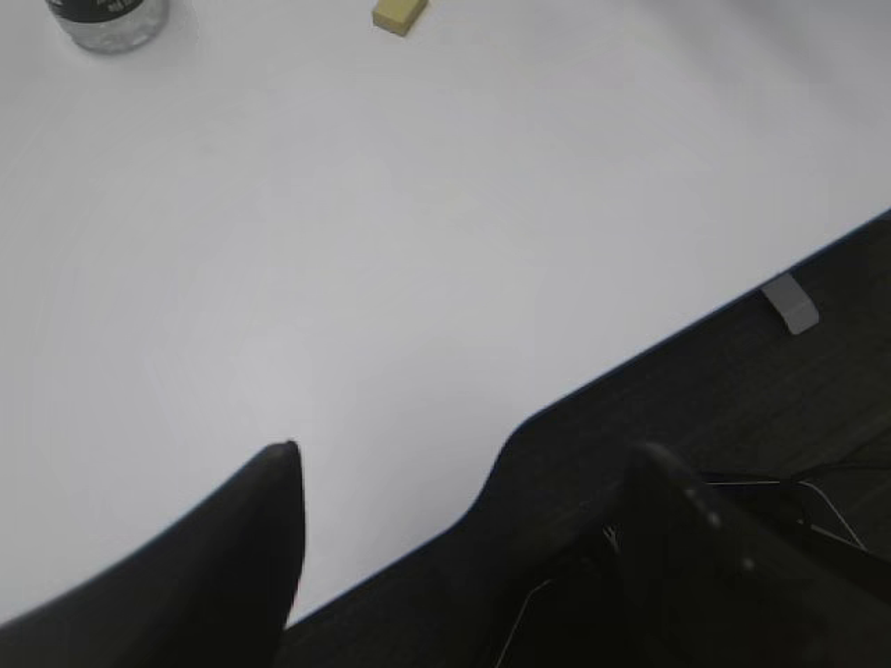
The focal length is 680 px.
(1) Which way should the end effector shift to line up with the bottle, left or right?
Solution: left
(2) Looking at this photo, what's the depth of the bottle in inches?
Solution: 14.8
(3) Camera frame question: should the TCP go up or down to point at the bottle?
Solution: up
